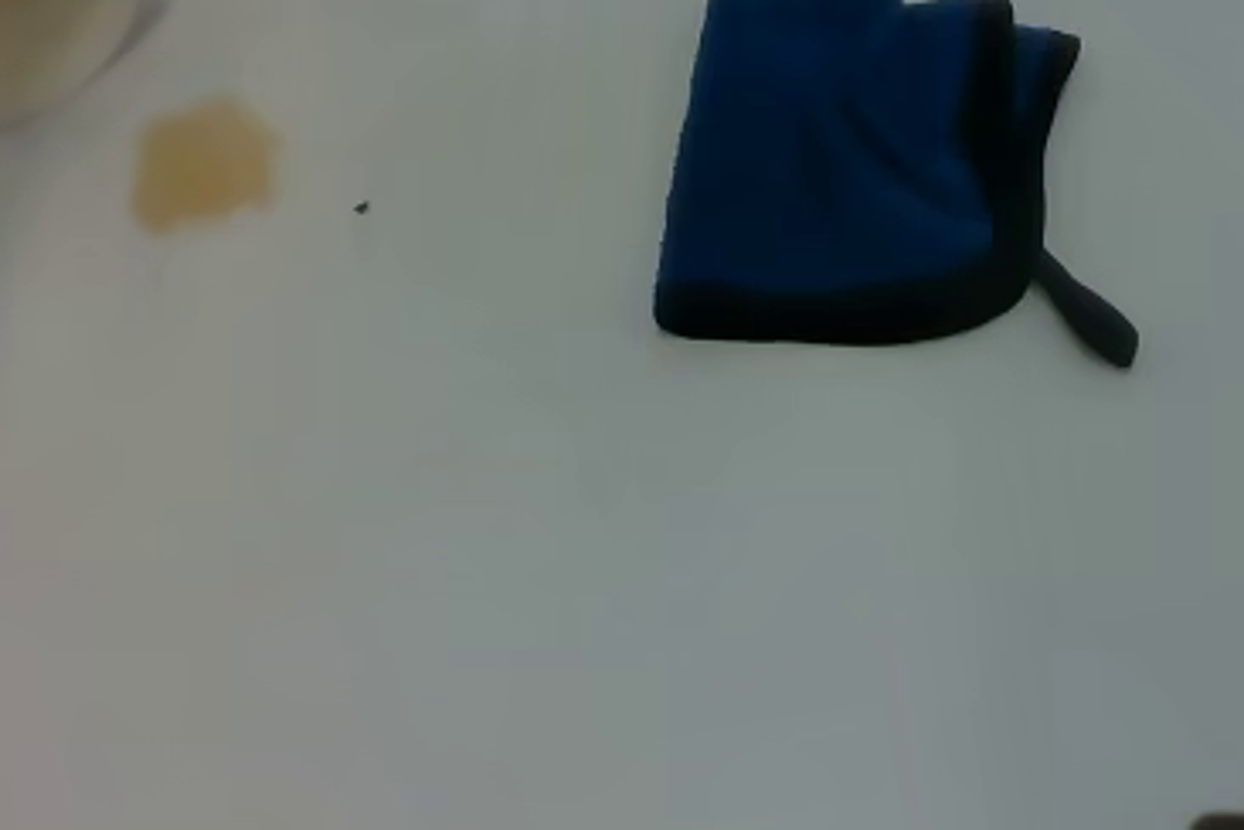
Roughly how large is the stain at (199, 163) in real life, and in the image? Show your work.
Real size ≈ 4.1 cm
Endpoints: (137, 183), (276, 140)
Size in pixels = √((276 − 137)² + (183 − 140)²) = 145 px
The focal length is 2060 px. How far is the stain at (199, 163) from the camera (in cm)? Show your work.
Depth = focal length × real size ÷ size in pixels = 2060 × 4.1 ÷ 145 = 58.2 cm
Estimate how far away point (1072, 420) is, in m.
0.542
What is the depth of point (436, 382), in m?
0.557
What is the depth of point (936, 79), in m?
0.587
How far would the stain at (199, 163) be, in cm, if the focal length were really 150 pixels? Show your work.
Depth = focal length × real size ÷ size in pixels = 150 × 4.1 ÷ 145 = 4.2 cm
